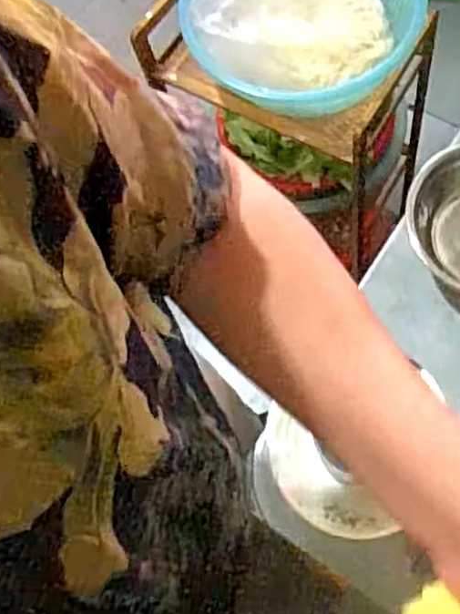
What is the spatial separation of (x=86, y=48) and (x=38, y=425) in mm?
153

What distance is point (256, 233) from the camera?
0.388 metres

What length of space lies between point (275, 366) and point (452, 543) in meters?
0.119

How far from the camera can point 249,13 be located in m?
0.905

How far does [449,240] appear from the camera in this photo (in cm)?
82.9

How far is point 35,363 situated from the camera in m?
0.246

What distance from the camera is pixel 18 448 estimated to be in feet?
0.809

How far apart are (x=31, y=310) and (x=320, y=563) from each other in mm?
569

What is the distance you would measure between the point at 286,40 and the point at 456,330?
17.31 inches

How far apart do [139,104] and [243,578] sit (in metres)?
0.553

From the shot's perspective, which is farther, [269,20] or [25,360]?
[269,20]

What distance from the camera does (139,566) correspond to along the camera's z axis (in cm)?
32.1

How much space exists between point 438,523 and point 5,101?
0.270 m

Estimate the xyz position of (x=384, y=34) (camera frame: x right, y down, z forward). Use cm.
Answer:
(21.2, -37.6, 92.3)

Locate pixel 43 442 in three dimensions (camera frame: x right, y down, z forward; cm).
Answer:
(-5.7, 4.0, 25.3)

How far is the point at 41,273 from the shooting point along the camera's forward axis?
0.249 m

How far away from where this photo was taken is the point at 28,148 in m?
0.240

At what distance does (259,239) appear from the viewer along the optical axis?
0.386 meters

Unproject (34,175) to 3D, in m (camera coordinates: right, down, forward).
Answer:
(-0.063, -0.045, 0.244)
